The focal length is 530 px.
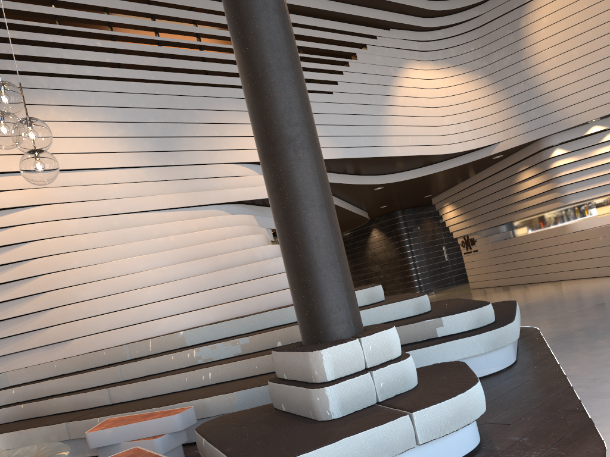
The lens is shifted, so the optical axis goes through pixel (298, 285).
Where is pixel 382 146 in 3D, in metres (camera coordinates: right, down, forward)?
(1.40, -2.33, 8.82)

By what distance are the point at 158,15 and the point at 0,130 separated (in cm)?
526

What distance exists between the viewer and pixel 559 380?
370cm

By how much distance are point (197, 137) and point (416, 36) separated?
5.33m

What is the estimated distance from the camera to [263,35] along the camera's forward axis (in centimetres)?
298

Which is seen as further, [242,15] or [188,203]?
[188,203]

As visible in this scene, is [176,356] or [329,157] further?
[329,157]

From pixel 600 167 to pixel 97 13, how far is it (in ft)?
28.1

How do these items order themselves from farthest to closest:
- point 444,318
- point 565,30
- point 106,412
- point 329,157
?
1. point 565,30
2. point 329,157
3. point 106,412
4. point 444,318

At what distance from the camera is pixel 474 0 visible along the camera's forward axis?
377 inches

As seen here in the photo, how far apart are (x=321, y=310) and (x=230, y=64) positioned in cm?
536

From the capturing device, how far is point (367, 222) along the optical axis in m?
16.7

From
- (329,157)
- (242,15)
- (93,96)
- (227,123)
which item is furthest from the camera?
(329,157)

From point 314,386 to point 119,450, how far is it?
1.93 m

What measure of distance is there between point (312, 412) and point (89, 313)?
140 inches

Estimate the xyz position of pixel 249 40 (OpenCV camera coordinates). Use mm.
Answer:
(-283, -1401, 2999)

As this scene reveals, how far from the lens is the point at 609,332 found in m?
4.84

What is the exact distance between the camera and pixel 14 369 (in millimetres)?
5571

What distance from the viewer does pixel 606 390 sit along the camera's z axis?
127 inches

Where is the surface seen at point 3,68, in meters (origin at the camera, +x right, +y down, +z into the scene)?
(-3.06, -2.25, 5.44)

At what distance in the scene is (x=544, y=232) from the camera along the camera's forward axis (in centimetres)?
1084

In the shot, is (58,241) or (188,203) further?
(188,203)

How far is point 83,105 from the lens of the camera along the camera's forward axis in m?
5.88
